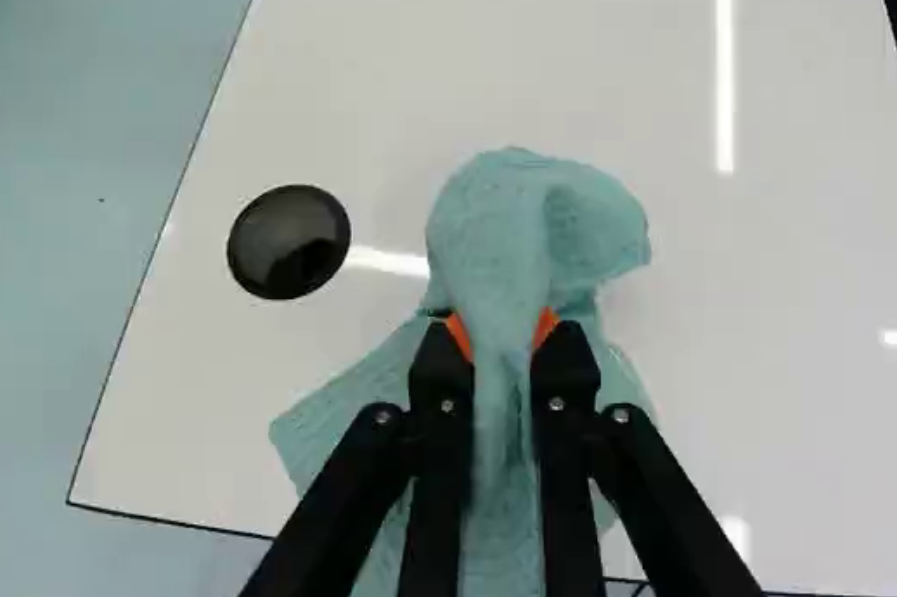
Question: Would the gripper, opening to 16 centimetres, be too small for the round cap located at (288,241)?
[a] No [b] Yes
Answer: a

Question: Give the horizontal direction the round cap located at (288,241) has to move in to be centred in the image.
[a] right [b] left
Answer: a

